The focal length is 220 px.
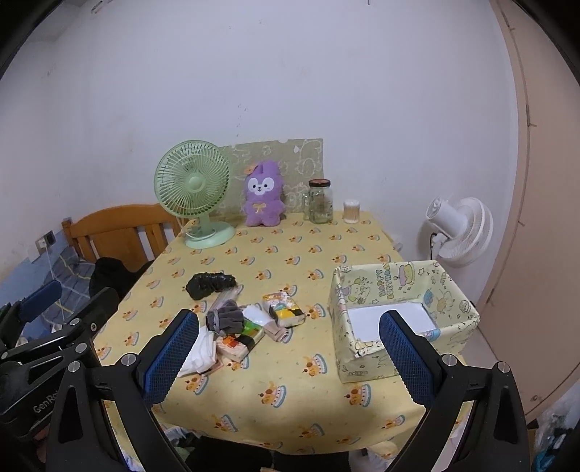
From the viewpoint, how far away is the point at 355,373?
9.59 inches

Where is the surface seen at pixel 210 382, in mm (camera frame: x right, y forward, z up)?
(-117, 277, -200)

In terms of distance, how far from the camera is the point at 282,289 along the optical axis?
46.8 centimetres

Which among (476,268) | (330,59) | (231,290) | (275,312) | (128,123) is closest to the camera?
(275,312)

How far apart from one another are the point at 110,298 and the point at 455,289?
41.3 cm

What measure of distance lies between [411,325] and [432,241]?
0.546 m

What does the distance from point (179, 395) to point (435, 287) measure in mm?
452

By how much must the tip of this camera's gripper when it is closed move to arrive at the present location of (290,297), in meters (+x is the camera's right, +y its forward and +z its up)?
(0.003, 0.281, -0.054)

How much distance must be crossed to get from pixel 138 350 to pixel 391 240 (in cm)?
95.7

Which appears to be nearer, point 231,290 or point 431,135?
point 231,290

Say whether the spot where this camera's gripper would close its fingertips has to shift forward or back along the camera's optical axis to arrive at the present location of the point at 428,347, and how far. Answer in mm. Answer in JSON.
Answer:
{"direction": "back", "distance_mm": 58}

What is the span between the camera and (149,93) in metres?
0.603

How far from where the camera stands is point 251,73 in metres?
0.602

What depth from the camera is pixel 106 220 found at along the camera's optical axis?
2.780 ft

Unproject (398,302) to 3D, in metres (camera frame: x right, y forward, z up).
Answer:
(0.205, 0.371, -0.098)

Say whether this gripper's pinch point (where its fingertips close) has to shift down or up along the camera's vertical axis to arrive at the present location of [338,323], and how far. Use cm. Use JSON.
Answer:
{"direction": "down", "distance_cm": 6.6}

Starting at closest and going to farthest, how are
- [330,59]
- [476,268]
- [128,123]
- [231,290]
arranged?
[231,290]
[330,59]
[128,123]
[476,268]

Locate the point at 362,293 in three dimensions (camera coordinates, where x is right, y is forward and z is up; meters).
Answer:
(0.127, 0.363, -0.076)

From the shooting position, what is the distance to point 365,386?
0.259 m

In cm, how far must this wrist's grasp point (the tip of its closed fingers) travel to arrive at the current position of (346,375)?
19.1

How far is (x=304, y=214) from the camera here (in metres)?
0.830

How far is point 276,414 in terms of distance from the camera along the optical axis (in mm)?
235

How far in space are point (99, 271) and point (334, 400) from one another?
100.7 cm

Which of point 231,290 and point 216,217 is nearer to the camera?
point 231,290

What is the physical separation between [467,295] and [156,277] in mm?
1572

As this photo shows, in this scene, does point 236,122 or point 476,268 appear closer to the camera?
point 236,122

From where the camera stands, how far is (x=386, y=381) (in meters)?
0.258
